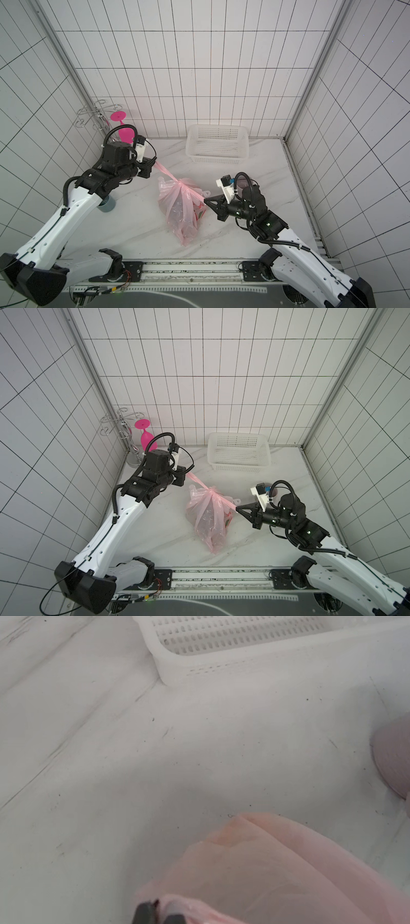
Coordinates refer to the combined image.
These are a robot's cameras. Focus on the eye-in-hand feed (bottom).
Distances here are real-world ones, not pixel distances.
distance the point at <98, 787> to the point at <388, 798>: 0.343 meters
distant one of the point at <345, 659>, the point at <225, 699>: the point at <345, 659>
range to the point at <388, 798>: 0.489 meters
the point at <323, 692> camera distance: 0.516 meters
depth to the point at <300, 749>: 0.476 meters
